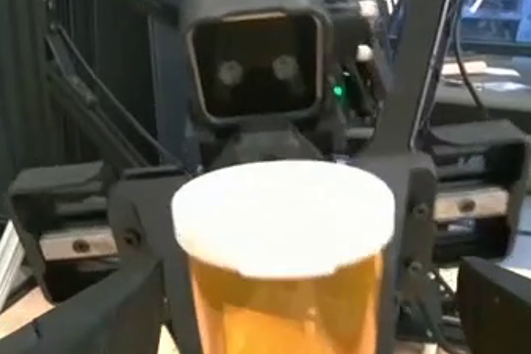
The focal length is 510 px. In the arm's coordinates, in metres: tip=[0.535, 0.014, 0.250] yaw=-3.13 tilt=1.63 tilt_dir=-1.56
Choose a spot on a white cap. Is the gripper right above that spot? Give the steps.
White cap: pixel (277, 218)
Going straight down, the gripper lands at: (320, 273)
Error right in the picture ≈ -0.010 m
Error up in the picture ≈ -0.005 m (measured in the arm's xy plane; from this camera angle, the point appears above the landing spot)
Picture right, in the arm's axes = (cos(yaw), sin(yaw)) = (cos(-3.13), sin(-3.13)) = (-1.000, -0.012)
Picture up, in the arm's axes = (-sin(yaw), cos(yaw)) = (0.012, -1.000)
Move = error right · picture right + error up · picture up = -0.010 · (-1.000, -0.012) + (-0.005) · (0.012, -1.000) = (0.010, 0.005) m
New position = tip + move = (0.535, 0.014) + (0.010, 0.005) = (0.545, 0.019) m
Distance to move = √(0.010² + 0.005²) = 0.011 m
Lined up (within 0.02 m)? 0.011 < 0.02, so yes
